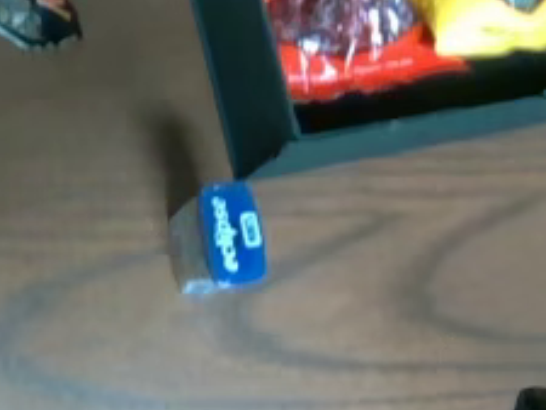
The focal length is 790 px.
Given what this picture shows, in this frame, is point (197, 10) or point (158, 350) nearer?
point (158, 350)

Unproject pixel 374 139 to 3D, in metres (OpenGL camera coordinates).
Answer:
(0.043, 0.029, -0.356)

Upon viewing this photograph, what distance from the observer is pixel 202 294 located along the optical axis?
37.6 cm

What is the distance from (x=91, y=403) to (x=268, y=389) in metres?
0.08

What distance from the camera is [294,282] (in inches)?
15.41

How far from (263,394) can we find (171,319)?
5.5cm

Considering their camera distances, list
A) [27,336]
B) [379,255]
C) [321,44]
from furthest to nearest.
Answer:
[379,255] → [321,44] → [27,336]

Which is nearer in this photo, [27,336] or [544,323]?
[27,336]

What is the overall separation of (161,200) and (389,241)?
116mm

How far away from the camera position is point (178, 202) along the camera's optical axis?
0.38 meters

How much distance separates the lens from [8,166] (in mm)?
358

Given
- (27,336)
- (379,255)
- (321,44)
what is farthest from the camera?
(379,255)

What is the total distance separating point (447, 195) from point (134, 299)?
0.17 meters

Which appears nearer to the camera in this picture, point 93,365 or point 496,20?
point 93,365

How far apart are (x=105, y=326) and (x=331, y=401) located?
11.2 cm

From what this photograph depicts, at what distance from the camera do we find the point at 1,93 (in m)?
0.36

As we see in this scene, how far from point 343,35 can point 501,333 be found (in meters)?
0.17

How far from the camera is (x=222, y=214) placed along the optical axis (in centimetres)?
30.7

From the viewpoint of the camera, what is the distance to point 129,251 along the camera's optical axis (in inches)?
14.53

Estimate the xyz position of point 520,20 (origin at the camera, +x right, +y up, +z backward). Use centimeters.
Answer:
(11.3, 8.7, -38.7)

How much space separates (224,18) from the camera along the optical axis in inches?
14.45

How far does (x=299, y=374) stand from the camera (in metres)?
0.39

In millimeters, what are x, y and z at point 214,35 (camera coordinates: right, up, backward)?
(-29, 83, -382)
